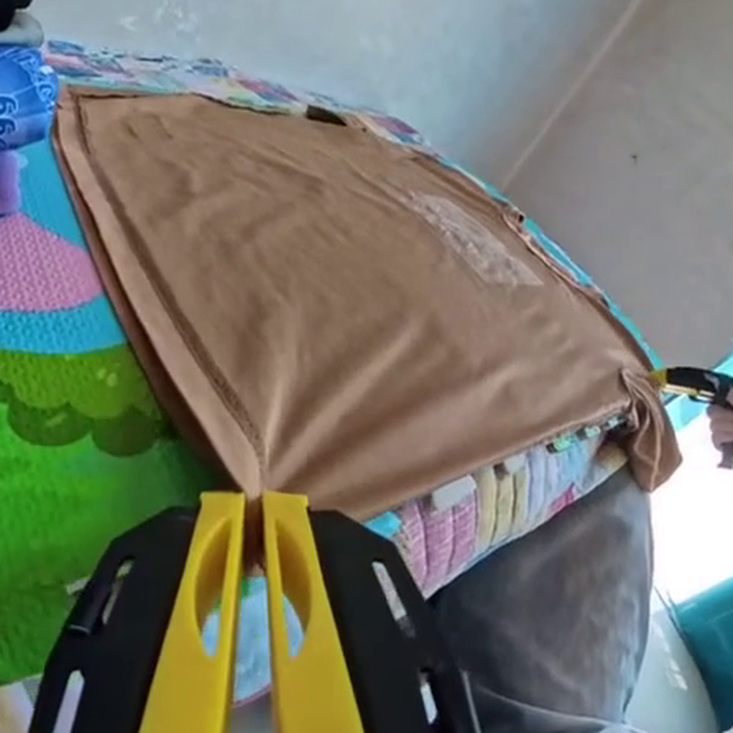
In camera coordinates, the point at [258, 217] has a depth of 0.381m.
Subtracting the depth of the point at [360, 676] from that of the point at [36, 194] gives 0.216m.
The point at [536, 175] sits 1.807m from the camera.
